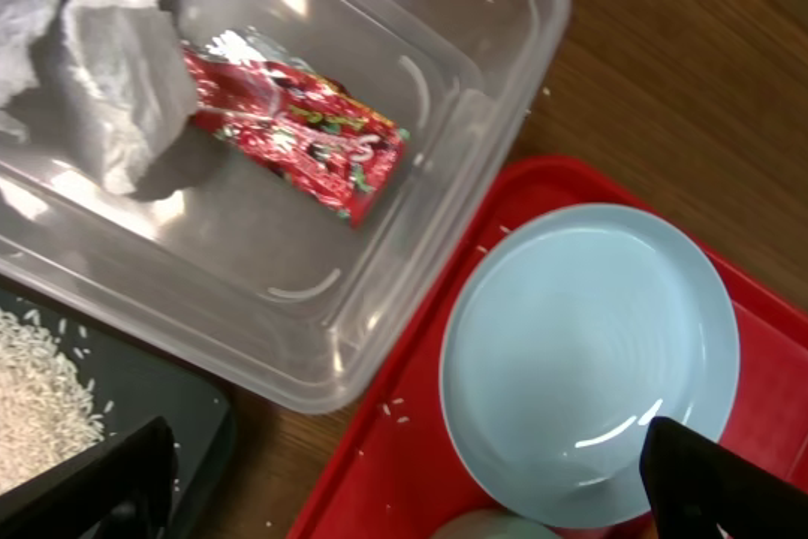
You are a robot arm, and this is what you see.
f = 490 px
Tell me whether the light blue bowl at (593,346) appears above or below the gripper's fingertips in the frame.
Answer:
Above
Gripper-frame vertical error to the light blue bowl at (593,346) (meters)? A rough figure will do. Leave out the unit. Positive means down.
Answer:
0.10
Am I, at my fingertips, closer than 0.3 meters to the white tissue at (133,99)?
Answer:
Yes
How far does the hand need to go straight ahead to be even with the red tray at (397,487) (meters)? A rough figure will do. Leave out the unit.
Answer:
0.12
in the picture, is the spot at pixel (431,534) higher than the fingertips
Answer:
No
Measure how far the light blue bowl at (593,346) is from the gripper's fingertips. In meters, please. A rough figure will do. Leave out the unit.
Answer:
0.23
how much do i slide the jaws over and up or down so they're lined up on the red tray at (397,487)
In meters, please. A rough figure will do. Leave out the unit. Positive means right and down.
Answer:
[-0.01, 0.16]
